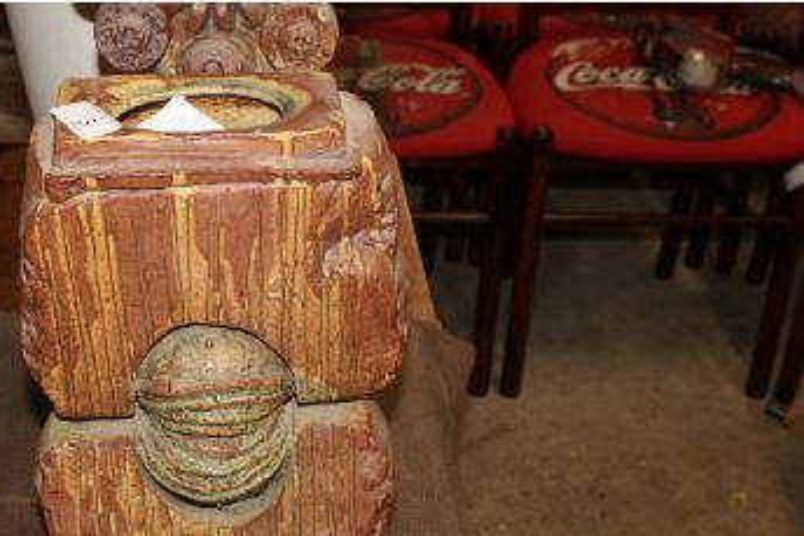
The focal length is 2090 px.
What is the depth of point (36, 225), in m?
1.60
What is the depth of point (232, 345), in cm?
166.0
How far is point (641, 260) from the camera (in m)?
3.17
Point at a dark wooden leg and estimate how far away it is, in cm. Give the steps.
Pixel: (527, 263)
Endpoints: (510, 394), (543, 129)
Apparent span = √((543 - 510)² + (394 - 129)²) = 267 px
Real span ≈ 33.9 cm
Distance from the camera = focal length × real span / apparent span = 2090 × 33.9 / 267 = 265.4 cm
